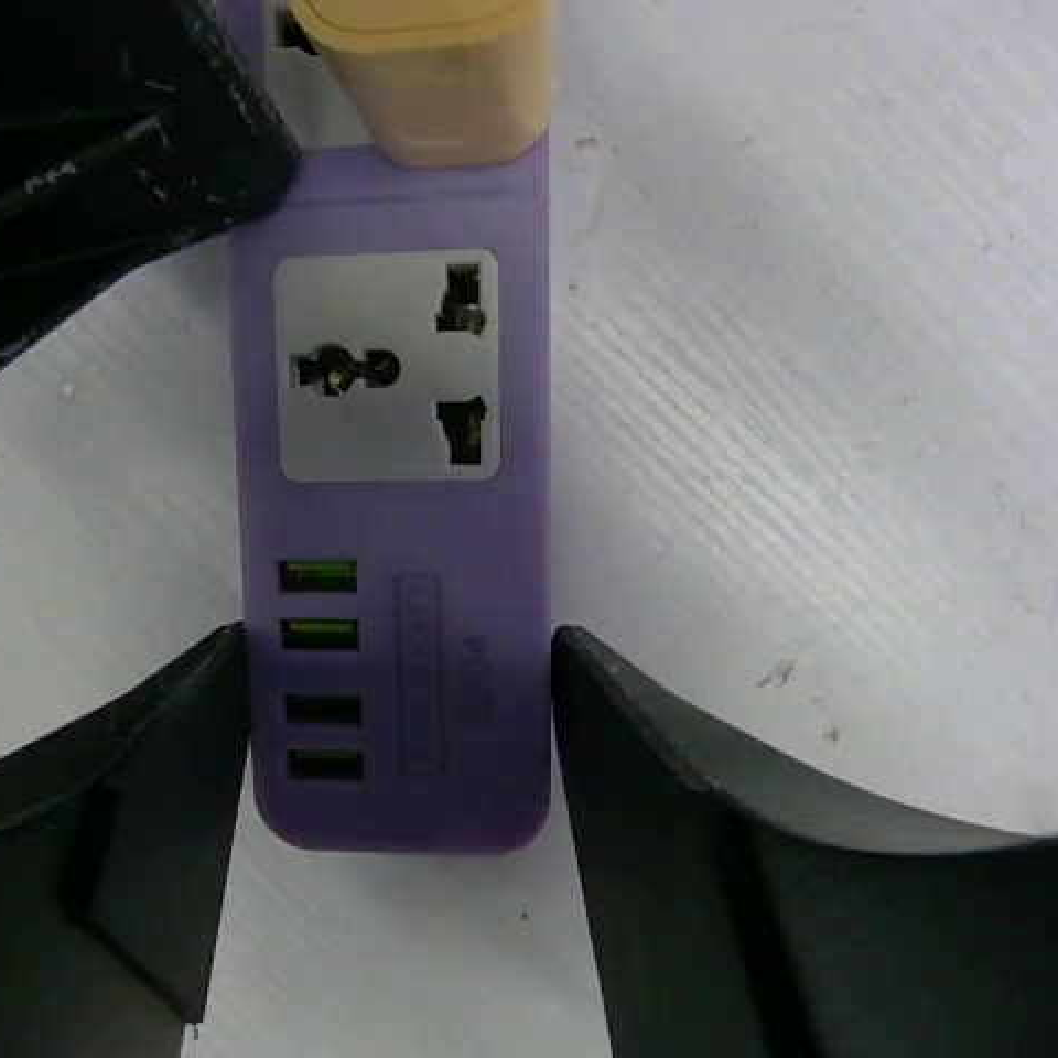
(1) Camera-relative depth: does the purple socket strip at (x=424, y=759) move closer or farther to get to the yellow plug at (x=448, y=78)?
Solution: Closer.
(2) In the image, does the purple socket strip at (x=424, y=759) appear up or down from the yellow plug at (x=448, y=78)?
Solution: Down.
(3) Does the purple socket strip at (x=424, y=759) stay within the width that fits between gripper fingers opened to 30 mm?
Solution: Nope.
